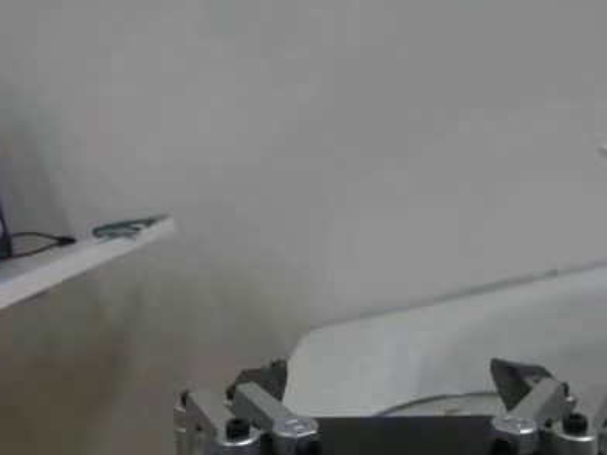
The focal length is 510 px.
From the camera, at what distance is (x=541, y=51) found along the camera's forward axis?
58.7 cm

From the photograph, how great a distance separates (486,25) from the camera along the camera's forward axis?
599 mm

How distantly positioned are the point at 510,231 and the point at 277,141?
0.331m

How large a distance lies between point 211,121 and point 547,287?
1.623 ft

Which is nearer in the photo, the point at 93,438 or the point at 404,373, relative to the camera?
the point at 404,373

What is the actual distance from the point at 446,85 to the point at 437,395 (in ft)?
1.249

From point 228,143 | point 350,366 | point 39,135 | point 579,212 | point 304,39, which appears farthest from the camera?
point 39,135

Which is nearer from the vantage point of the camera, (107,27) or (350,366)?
(350,366)

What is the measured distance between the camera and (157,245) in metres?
0.783

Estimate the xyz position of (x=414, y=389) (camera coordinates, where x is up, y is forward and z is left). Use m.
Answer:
(-0.154, 0.469, -0.106)

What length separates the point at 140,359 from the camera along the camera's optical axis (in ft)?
2.736

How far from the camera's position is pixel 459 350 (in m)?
0.513

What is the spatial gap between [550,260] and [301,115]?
37.9 centimetres

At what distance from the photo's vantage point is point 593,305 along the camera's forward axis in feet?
1.675

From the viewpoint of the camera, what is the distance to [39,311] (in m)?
0.870

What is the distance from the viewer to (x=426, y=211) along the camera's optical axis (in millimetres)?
662

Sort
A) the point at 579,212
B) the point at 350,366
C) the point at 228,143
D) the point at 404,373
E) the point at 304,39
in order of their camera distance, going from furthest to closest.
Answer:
1. the point at 228,143
2. the point at 304,39
3. the point at 579,212
4. the point at 350,366
5. the point at 404,373

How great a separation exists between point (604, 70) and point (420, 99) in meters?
0.220

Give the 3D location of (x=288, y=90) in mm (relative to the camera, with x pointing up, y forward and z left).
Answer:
(179, 683, 17)

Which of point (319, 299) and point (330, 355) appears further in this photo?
point (319, 299)

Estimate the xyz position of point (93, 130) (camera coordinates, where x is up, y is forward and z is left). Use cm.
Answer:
(13.8, 77.4, 29.7)

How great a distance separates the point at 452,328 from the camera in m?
0.568

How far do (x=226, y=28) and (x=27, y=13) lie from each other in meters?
0.293
